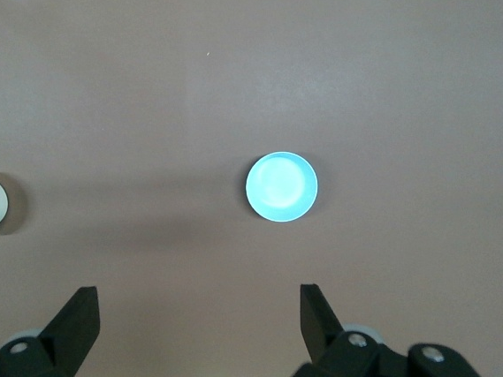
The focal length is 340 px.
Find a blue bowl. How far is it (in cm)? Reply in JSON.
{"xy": [282, 184], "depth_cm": 61.2}
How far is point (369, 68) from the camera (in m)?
0.588
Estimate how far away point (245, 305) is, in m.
0.643
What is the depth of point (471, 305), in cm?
62.8
